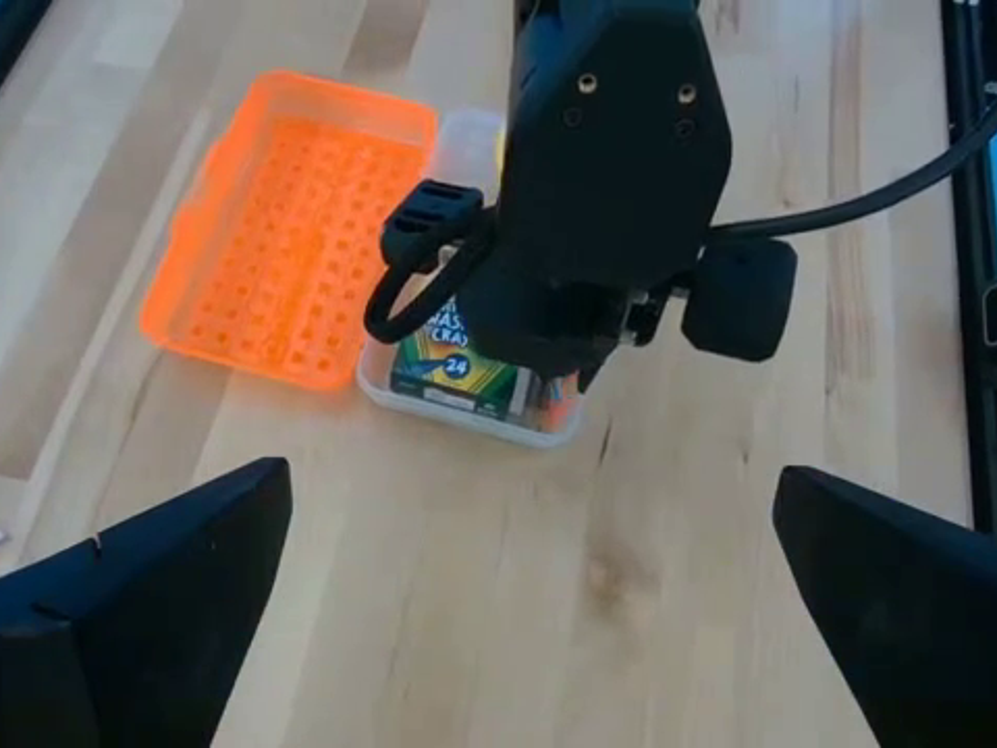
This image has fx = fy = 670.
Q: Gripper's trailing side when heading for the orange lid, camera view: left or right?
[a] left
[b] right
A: b
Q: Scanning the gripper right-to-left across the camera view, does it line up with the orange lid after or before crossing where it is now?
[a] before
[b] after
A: b
